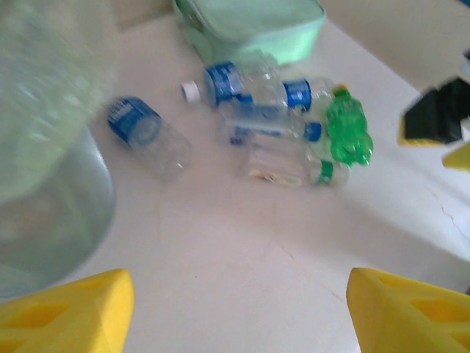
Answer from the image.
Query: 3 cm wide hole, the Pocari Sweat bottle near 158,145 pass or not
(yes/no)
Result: no
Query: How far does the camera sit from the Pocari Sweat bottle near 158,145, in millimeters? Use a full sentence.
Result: The camera is separated from the Pocari Sweat bottle near 158,145 by 411 mm.
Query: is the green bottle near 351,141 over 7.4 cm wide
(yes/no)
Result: no
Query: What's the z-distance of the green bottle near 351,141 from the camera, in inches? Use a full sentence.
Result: The camera sees the green bottle near 351,141 at a depth of 16.7 in.
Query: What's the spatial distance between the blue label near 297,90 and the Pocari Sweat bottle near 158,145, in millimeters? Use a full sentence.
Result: Measured in 3D, the distance from the blue label near 297,90 to the Pocari Sweat bottle near 158,145 is 232 mm.
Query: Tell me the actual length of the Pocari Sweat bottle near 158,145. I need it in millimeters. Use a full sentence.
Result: The object referred to as the Pocari Sweat bottle near 158,145 is roughly 134 mm long.
